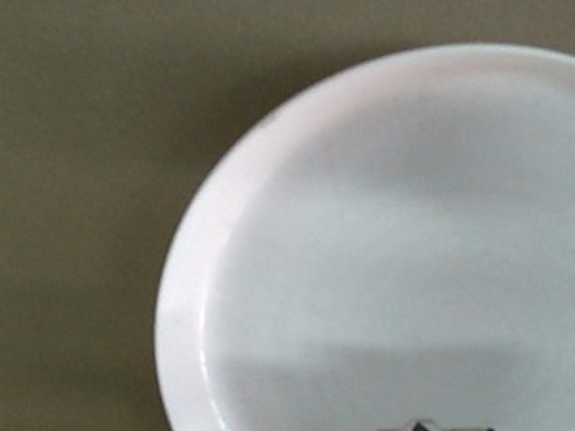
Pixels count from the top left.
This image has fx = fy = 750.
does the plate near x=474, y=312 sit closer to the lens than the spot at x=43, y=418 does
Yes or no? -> Yes
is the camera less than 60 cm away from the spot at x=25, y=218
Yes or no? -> Yes
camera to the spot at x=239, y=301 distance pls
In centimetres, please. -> 23.3 cm
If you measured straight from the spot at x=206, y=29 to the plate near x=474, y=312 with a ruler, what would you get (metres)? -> 0.114 m
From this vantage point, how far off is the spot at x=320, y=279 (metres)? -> 0.230 m
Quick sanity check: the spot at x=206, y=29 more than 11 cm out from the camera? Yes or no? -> Yes
